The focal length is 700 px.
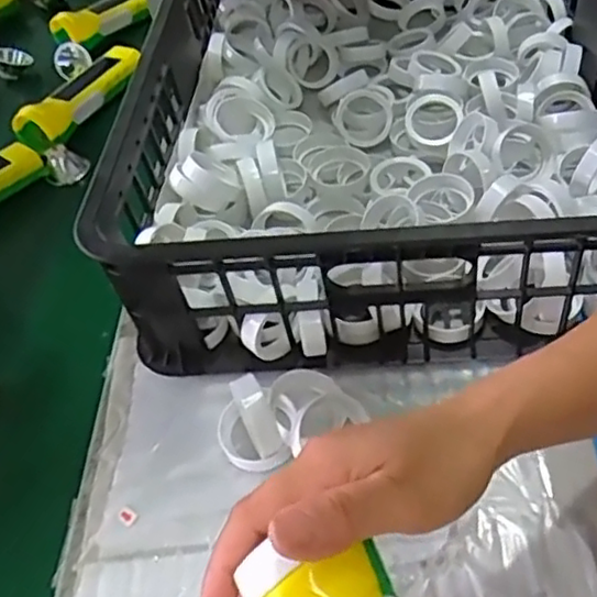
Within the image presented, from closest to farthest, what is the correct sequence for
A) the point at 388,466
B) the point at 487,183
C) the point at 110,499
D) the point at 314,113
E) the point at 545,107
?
the point at 388,466 → the point at 110,499 → the point at 487,183 → the point at 545,107 → the point at 314,113

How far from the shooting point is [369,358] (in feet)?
1.67

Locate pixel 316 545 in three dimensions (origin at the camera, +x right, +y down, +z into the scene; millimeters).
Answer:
(7, 86, 257)

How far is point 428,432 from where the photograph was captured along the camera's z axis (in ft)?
0.95

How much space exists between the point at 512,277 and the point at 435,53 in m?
0.32

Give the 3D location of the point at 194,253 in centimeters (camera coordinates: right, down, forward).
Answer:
(-6.2, -2.8, 43.0)

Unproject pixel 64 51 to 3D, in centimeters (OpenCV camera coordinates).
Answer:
(-27.4, -29.2, 82.9)

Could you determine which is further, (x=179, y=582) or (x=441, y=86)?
(x=441, y=86)

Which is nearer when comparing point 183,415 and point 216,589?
point 216,589

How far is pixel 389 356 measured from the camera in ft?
1.66

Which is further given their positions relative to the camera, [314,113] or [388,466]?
[314,113]

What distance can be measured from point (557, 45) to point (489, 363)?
0.34 meters

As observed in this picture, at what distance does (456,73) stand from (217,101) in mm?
239

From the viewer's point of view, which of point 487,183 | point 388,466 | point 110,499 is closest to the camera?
point 388,466

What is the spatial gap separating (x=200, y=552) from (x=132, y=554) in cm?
4.3

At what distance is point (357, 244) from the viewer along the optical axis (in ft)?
1.36

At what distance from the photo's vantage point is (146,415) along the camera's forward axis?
520mm

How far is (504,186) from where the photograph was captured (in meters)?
0.52

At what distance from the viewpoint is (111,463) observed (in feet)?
1.65

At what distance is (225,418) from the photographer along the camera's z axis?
49.2 centimetres

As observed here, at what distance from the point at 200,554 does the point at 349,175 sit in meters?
0.34

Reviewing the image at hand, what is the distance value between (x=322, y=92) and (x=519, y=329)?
331 mm

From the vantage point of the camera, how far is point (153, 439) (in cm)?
50.9
